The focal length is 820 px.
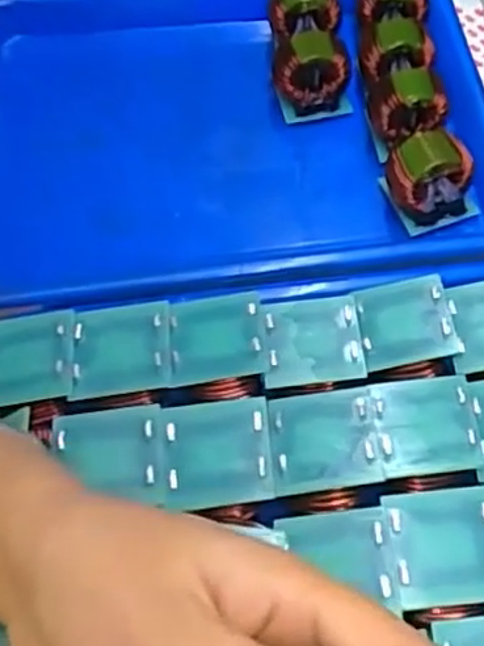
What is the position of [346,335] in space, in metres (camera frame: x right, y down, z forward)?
(0.051, 0.006, 0.396)

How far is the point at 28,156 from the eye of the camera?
0.528 m

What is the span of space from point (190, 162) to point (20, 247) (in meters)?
0.118

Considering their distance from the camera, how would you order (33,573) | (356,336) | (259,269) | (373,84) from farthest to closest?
(373,84) > (259,269) > (356,336) > (33,573)

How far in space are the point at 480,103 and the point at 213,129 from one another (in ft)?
0.590

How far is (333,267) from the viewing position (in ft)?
1.443

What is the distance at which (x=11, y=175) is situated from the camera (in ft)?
1.701

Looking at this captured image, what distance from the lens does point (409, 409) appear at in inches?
14.73

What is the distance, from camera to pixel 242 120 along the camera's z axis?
21.53 inches

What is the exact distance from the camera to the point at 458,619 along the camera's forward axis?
329 millimetres

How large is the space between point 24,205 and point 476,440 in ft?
0.996

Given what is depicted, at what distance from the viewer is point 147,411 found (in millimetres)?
382

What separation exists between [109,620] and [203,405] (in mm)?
169

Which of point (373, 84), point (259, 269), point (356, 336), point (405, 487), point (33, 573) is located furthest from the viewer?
point (373, 84)

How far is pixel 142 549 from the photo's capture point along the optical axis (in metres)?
0.231

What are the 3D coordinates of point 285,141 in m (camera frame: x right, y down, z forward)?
(0.028, -0.120, 0.533)

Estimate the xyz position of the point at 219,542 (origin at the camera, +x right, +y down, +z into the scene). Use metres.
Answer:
(-0.005, 0.058, 0.232)

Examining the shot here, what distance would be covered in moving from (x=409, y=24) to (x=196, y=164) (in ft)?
0.554

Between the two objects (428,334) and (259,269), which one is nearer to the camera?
(428,334)

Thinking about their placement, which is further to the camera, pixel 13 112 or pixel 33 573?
pixel 13 112

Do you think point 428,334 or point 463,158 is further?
point 463,158

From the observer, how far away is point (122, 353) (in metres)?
0.401

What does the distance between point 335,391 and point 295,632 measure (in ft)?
0.568
